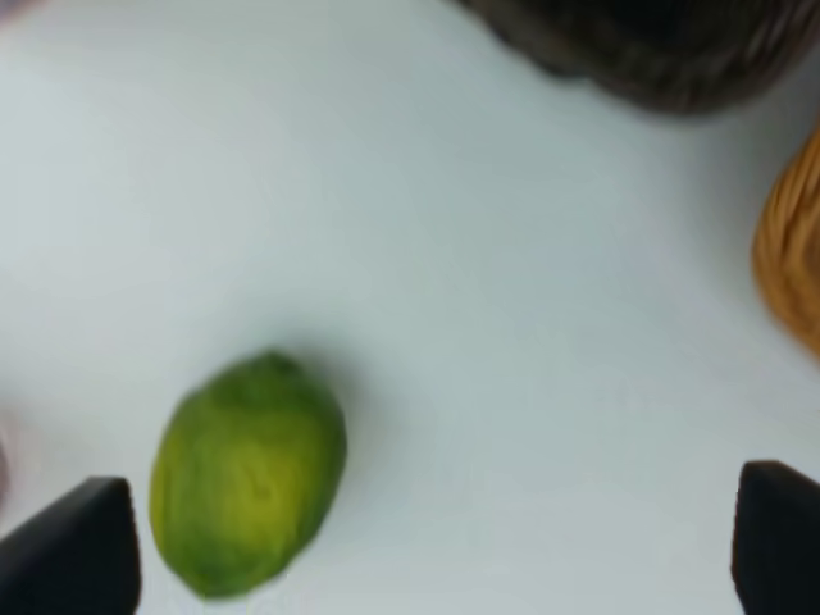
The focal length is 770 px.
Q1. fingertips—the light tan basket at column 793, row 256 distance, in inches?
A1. Measured at the fingertips, my distance to the light tan basket at column 793, row 256 is 6.5in.

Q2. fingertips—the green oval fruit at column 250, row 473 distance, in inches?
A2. Measured at the fingertips, my distance to the green oval fruit at column 250, row 473 is 4.8in.

